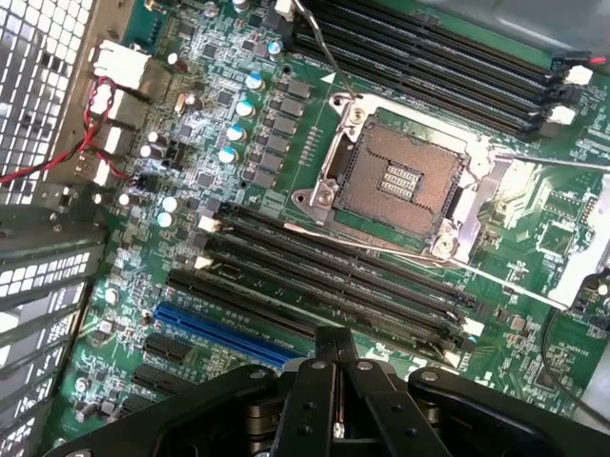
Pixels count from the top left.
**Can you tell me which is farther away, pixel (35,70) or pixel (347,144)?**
Pixel (347,144).

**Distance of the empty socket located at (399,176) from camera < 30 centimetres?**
Yep.

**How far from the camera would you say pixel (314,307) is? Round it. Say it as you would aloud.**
Twenty-one centimetres.

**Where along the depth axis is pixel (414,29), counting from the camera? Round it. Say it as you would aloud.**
Twenty centimetres.

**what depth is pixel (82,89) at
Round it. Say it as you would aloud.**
Eighteen centimetres.

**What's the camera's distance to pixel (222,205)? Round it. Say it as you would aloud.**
Nineteen centimetres.

